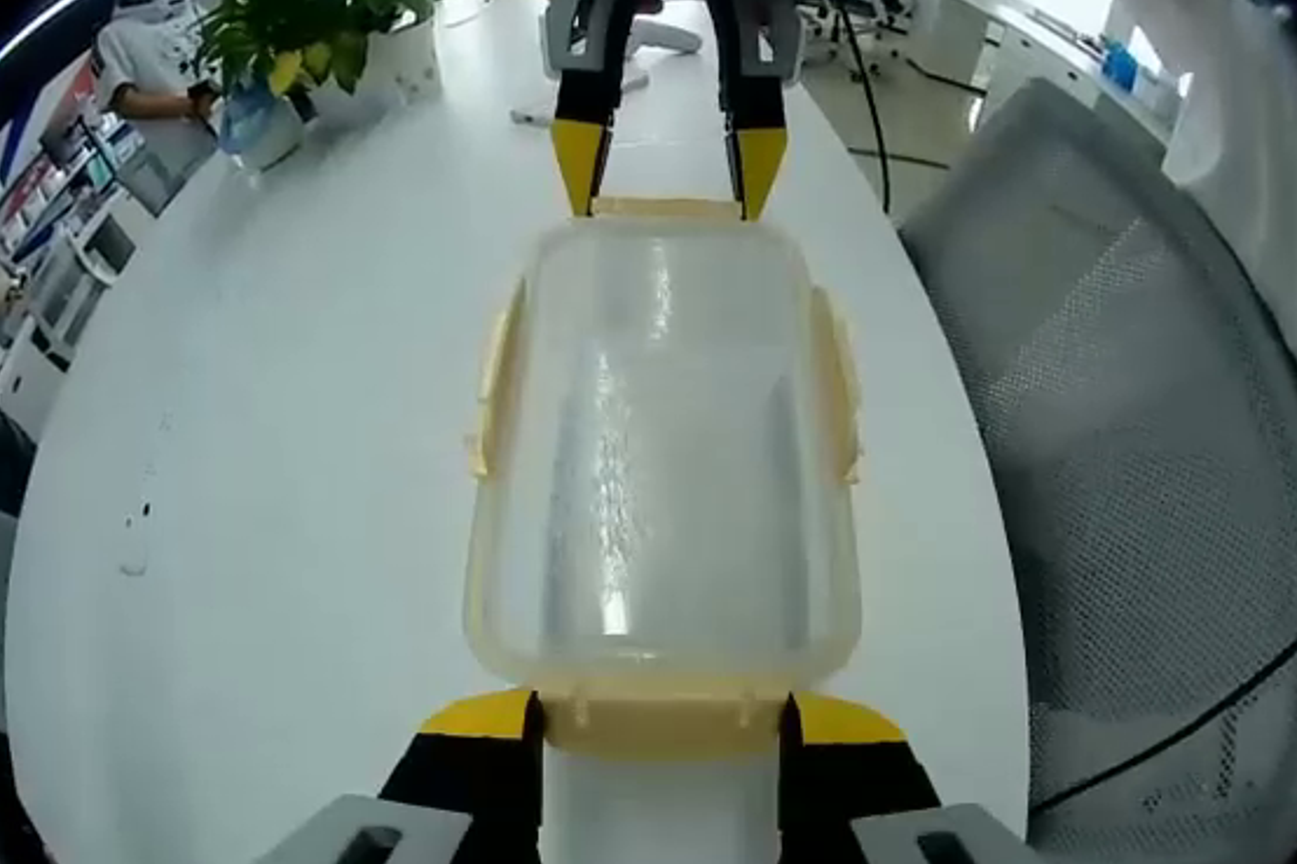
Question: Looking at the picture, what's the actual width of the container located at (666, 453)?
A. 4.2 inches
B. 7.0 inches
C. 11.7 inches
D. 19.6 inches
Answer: A. 4.2 inches

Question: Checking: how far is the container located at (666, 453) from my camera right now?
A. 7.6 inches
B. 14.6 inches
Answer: A. 7.6 inches

